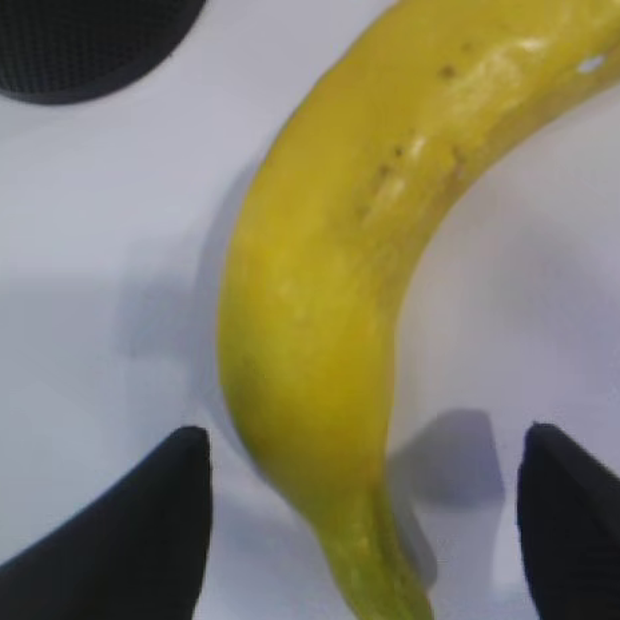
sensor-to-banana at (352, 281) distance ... 0.111 m.
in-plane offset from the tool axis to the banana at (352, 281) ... Left by 0.002 m, up by 0.036 m.
